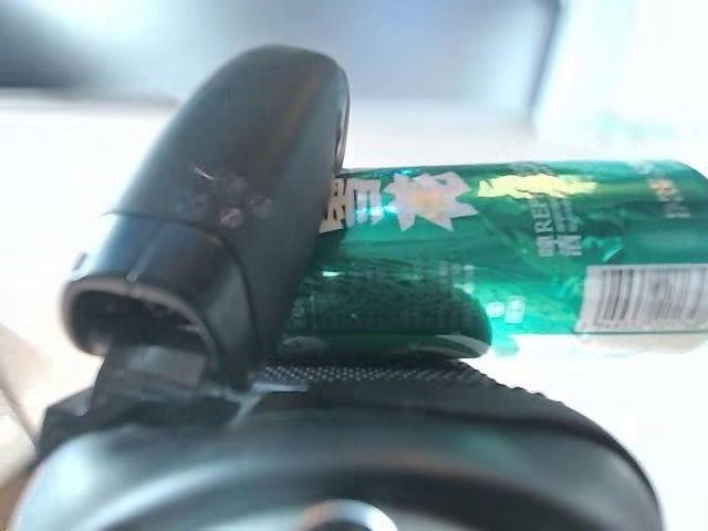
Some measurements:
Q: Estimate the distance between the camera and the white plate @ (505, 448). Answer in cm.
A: not visible
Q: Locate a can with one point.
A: (520, 253)
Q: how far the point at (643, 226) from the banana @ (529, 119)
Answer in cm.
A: can't see any banana
